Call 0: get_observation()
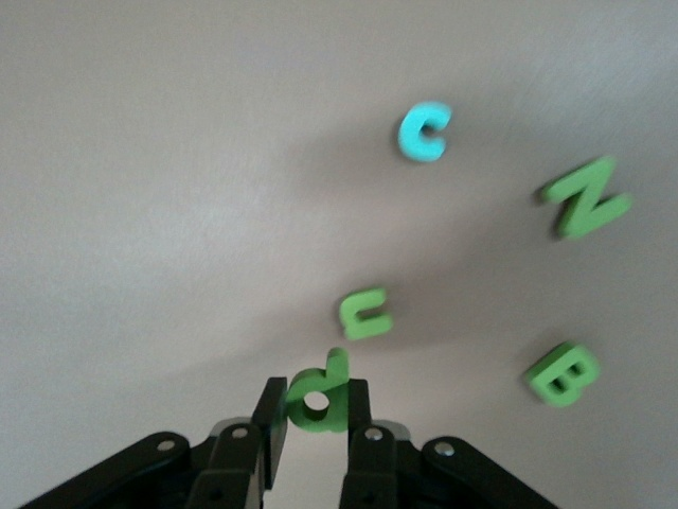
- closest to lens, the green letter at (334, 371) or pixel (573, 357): green letter at (334, 371)
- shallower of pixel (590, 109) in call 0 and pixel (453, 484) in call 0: pixel (453, 484) in call 0
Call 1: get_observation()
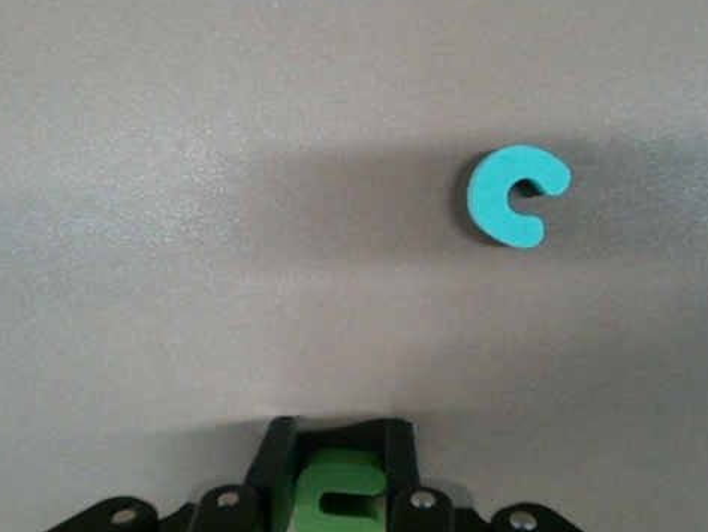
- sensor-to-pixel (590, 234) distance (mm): 148
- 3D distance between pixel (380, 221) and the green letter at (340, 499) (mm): 74
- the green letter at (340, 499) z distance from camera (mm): 154
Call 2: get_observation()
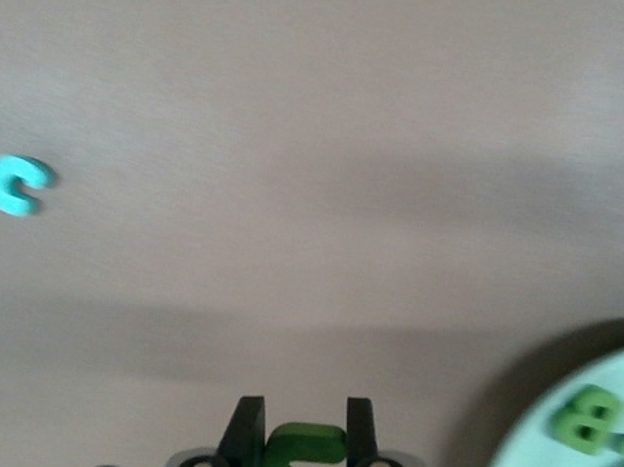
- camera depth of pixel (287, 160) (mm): 234
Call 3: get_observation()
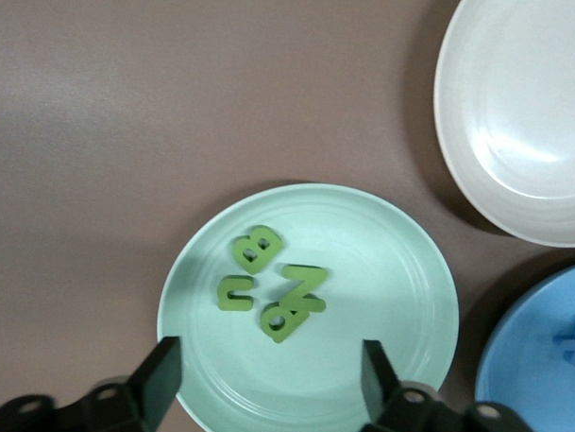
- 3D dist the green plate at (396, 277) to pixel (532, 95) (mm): 151
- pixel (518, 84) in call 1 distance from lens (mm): 144
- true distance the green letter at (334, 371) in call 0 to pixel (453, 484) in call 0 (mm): 63
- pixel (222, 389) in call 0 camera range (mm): 227
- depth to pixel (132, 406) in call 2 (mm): 252
